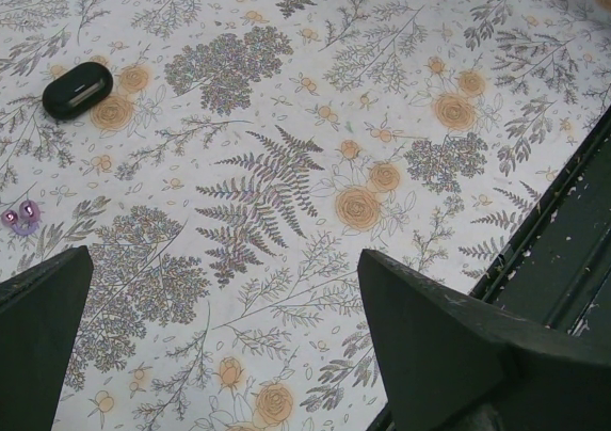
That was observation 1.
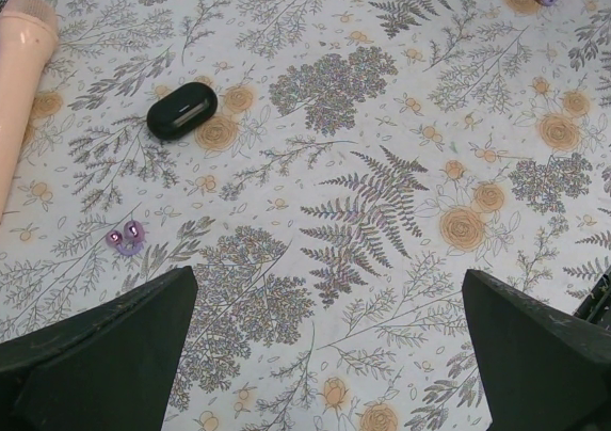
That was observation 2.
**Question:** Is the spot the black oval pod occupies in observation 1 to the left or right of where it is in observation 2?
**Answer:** left

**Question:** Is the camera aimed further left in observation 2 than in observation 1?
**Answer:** yes

